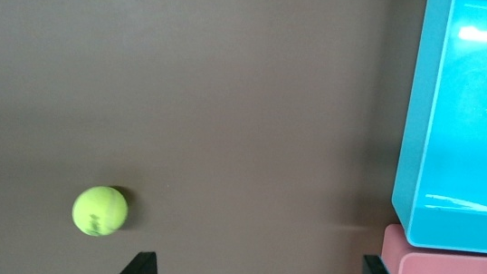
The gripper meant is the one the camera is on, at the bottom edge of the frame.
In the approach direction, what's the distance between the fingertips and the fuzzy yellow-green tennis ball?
The fuzzy yellow-green tennis ball is 286 mm ahead.

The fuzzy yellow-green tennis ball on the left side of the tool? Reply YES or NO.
YES

